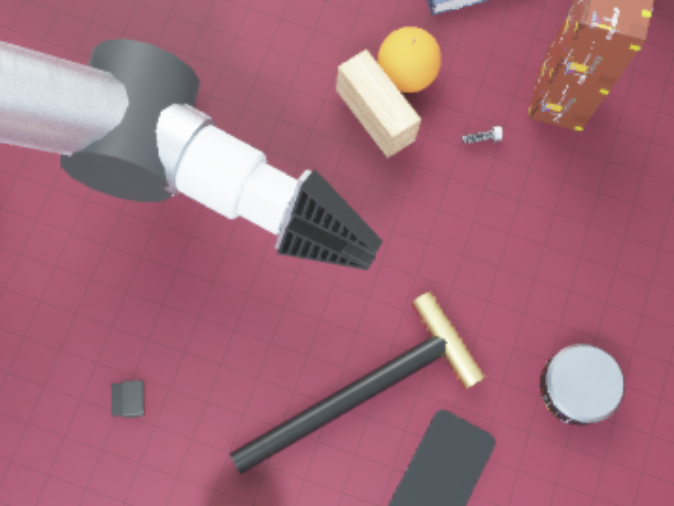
the can near (582, 384) depth (meters):
0.89
point (63, 50) depth estimate (meters):
1.03
depth at the box near (593, 46) (meters):
0.87
